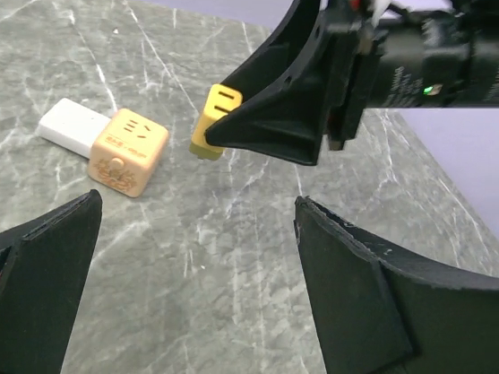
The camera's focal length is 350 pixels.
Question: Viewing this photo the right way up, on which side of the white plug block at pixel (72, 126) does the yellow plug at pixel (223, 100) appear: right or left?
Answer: right

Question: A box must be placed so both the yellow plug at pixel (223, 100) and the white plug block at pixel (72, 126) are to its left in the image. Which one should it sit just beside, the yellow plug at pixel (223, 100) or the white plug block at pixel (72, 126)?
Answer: the yellow plug

